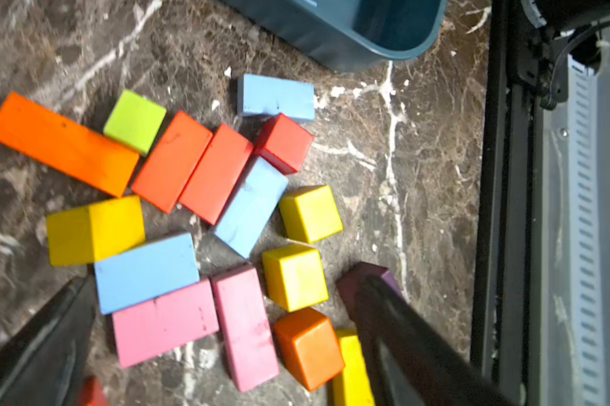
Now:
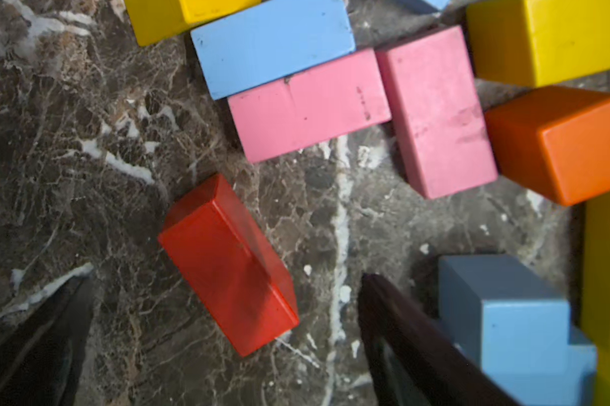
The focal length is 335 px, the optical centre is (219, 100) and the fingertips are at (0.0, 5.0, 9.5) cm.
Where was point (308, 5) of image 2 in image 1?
[173, 249]
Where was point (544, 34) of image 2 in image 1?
[289, 281]
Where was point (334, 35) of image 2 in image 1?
[186, 270]
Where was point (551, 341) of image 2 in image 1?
out of view
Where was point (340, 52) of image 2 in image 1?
[189, 282]
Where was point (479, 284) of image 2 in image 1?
out of view
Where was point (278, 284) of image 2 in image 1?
out of view
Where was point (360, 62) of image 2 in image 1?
[201, 289]
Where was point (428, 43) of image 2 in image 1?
[238, 279]
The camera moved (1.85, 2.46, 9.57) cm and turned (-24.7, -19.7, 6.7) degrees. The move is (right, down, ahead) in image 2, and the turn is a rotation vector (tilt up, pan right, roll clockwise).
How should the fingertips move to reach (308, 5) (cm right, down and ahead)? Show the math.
Same point in image 1: (173, 249)
Lens distortion: small, but non-square pixels can throw off triangulation
Depth by eye ≈ 12.8 cm
Right of the camera ≈ 3.4 cm
Down from the camera ≈ -3.4 cm
From the fingertips = (right, down, depth) - fingertips = (3.4, -3.4, 12.8) - (0.0, 5.0, 9.5) = (3.4, -8.4, 3.3) cm
Is that point where the fingertips would close? no
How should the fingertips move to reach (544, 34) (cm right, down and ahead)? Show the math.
Same point in image 1: (289, 281)
Lens distortion: small
Without the rotation = (289, 281) rotated by (24.7, 19.7, -6.7) degrees = (421, 117)
Parallax in x = 421 - 544 = -123 px
Pixels from centre = 421 - 219 = 202 px
Depth = (focal length * move right - pixels from centre * move ahead) / parallax = (335 * 1.85 - 202 * 9.57) / (-123) = (619.75 - 1933.14) / (-123) = -1313.39 / (-123) = 10.7 cm
Right of the camera = (x - centre x) * depth / focal length = (544 - 219) * 10.7 / 335 = 10.4 cm
Down from the camera = (y - centre y) * depth / focal length = (34 - 100) * 10.7 / 335 = -2.1 cm
From the fingertips = (right, down, depth) - fingertips = (10.4, -2.1, 10.7) - (0.0, 5.0, 9.5) = (10.4, -7.1, 1.2) cm
Is that point where the fingertips would close? no
